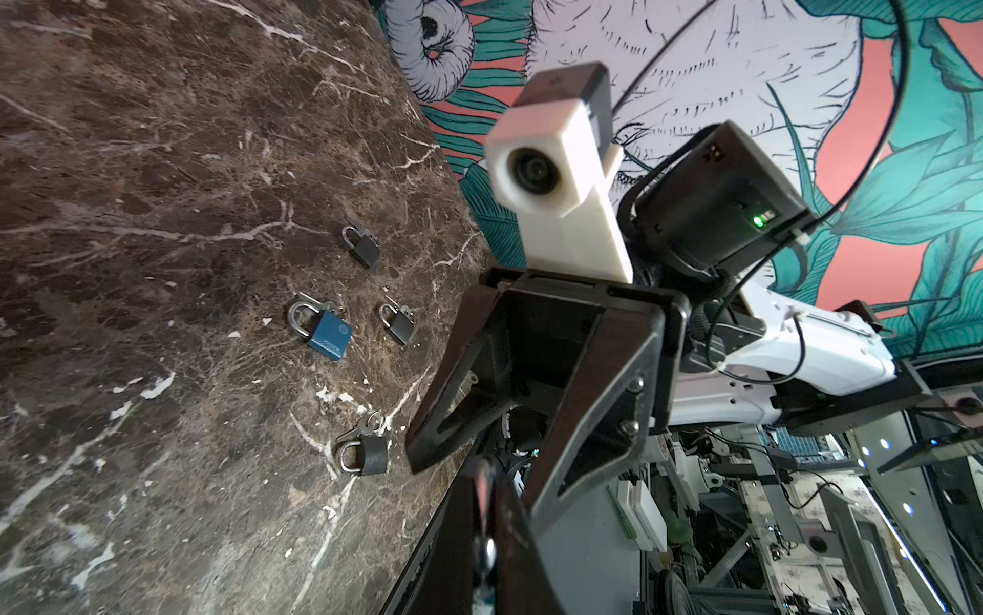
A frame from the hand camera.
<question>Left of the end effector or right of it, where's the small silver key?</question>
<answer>left</answer>
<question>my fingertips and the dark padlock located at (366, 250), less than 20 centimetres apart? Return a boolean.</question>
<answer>false</answer>
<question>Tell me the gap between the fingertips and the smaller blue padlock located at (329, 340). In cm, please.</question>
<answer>28.3 centimetres</answer>
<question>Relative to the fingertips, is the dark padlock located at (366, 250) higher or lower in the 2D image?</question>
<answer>higher</answer>
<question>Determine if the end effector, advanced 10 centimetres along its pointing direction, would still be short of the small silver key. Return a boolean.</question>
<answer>true</answer>
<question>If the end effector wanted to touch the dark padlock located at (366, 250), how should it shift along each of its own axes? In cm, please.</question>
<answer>left by 13.4 centimetres, then down by 5.4 centimetres, then forward by 33.9 centimetres</answer>
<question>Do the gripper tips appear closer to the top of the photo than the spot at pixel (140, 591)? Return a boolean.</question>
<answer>true</answer>
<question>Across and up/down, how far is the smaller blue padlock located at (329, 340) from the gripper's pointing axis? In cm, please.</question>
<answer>left by 14.4 centimetres, then down by 9.8 centimetres</answer>
